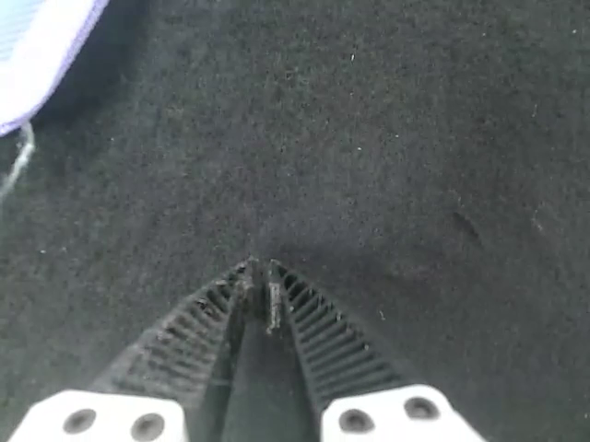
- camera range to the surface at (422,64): 17.6 centimeters
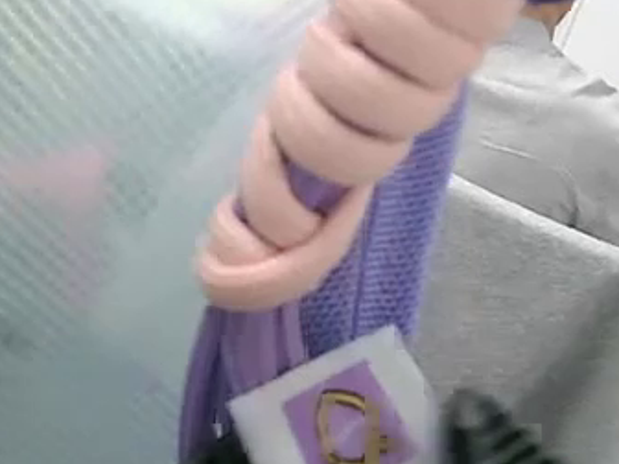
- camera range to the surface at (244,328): 11.4 centimeters
